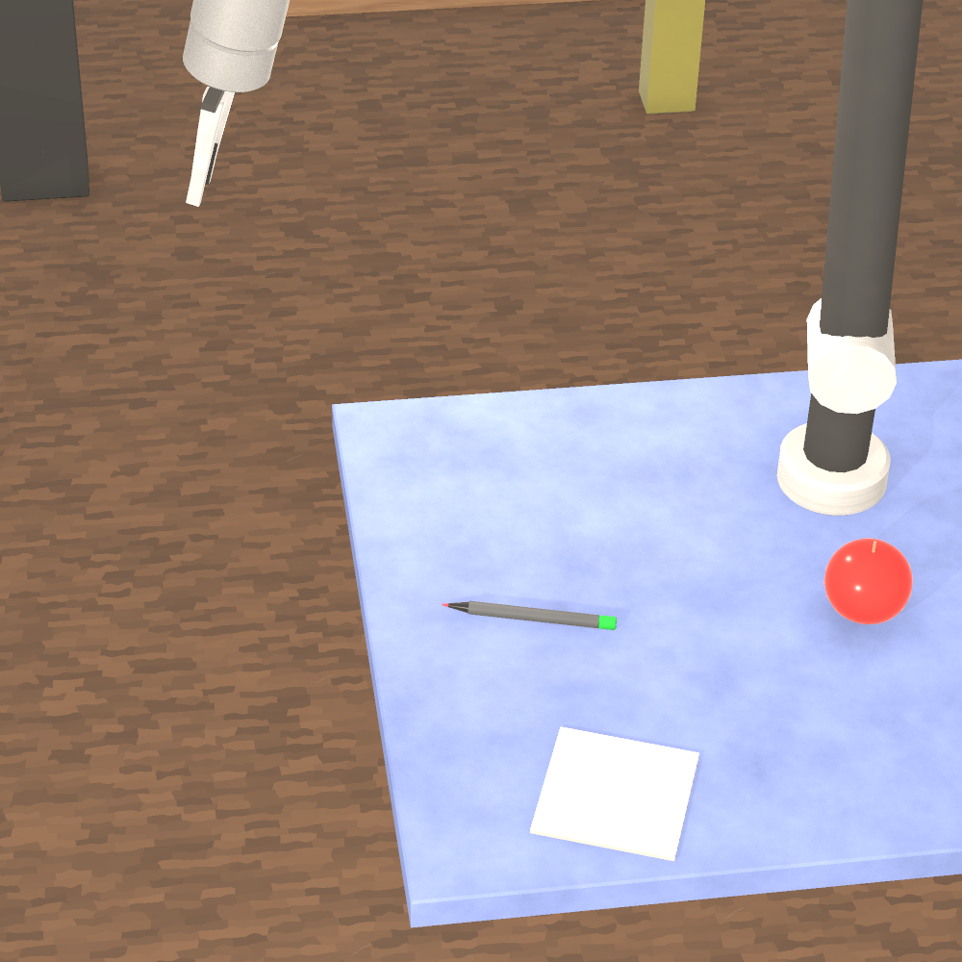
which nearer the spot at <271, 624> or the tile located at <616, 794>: tile located at <616, 794>
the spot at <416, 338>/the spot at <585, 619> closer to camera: spot at <585, 619>
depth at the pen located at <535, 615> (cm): 205
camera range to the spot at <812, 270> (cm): 350
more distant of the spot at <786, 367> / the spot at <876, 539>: spot at <786, 367>
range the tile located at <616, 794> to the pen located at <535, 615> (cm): 20
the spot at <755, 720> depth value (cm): 197
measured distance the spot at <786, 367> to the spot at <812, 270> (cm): 22
